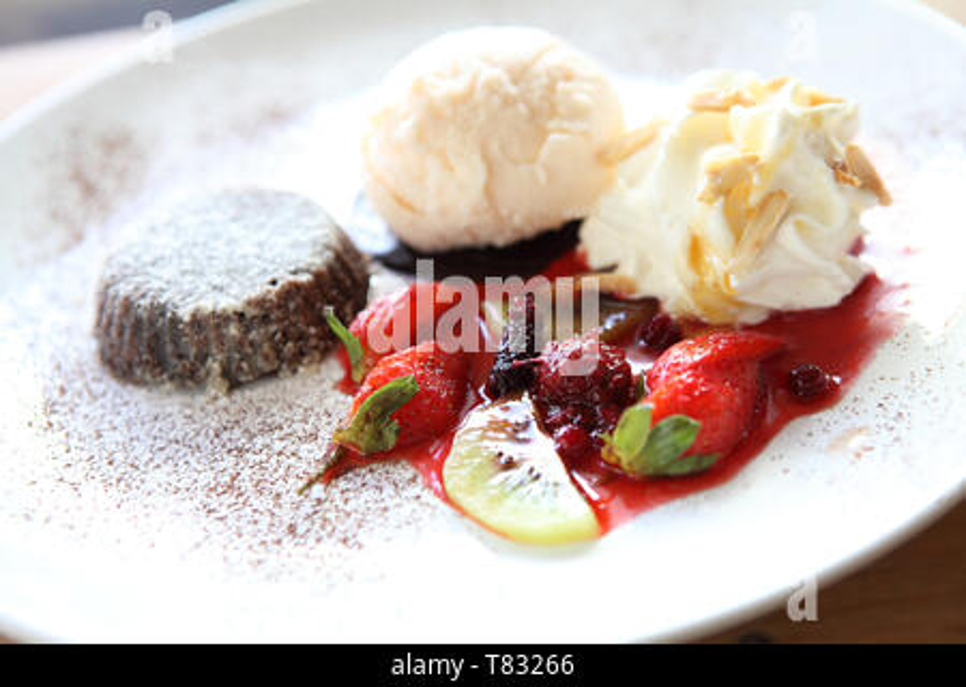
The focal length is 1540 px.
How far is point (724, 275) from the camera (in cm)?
32.4
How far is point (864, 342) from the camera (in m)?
0.315
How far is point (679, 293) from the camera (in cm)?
33.4
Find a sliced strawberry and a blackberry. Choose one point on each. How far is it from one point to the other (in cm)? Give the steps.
Sliced strawberry: at (711, 353), depth: about 30.3 cm
Blackberry: at (516, 351), depth: about 32.3 cm
Offset in the image plane: about 3.8 cm
Depth offset = 32.3 - 30.3 = 2.0 cm
Total distance = sqrt(offset in the image plane^2 + depth offset^2) = sqrt(3.8^2 + 2.0^2) = 4.3 cm
